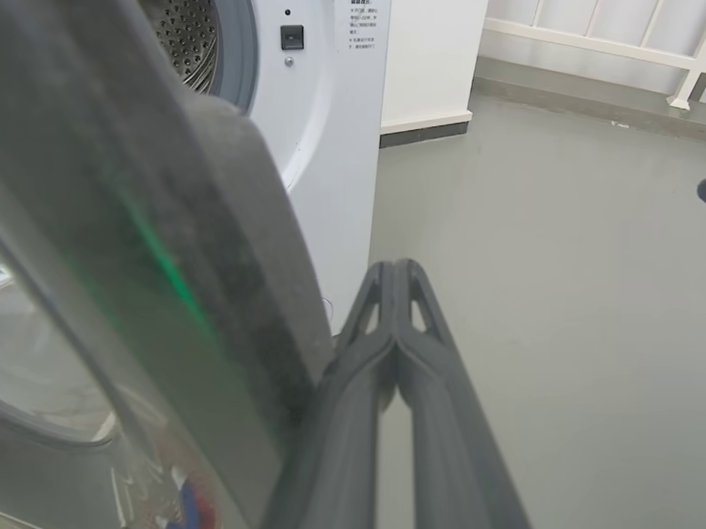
**In this photo, does the spot at pixel 606,288 lie less than 200 cm from the point the shot was taken from?
(A) Yes (B) No**
A

**Of the two, the spot at pixel 461,74 and the spot at pixel 606,370, which is closest to the camera?
(A) the spot at pixel 606,370 (B) the spot at pixel 461,74**
A

**Along the viewing direction, how far away is the spot at pixel 546,180?
(A) 117.9 cm (B) 251.3 cm (C) 25.9 cm (D) 55.3 cm**
A

**Does the spot at pixel 360,136 fall at a range of less than 20 cm from the camera?
(A) No (B) Yes**
A

**Give me the direct distance from the spot at pixel 670,72 to the spot at pixel 360,136.
(A) 298.5 cm (B) 170.8 cm**
B

**nearer the camera? the spot at pixel 639,324 or the spot at pixel 670,72
(A) the spot at pixel 670,72 (B) the spot at pixel 639,324**
B

